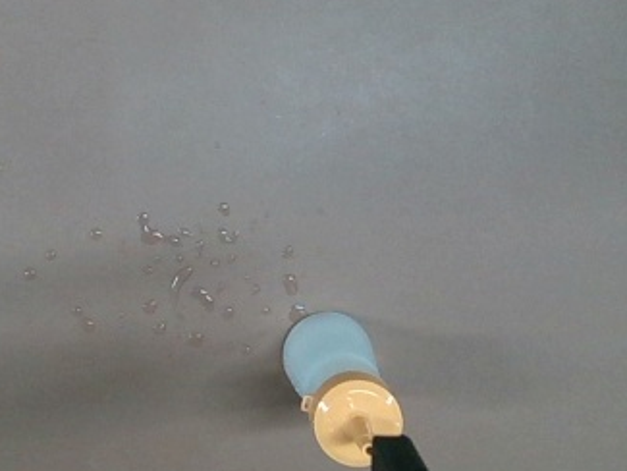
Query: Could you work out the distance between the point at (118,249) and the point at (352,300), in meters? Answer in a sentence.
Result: That's roughly 0.192 metres.
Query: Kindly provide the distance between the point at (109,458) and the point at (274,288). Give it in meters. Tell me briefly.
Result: Estimated: 0.195 metres.
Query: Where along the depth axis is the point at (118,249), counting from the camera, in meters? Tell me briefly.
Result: 0.590 metres or so.
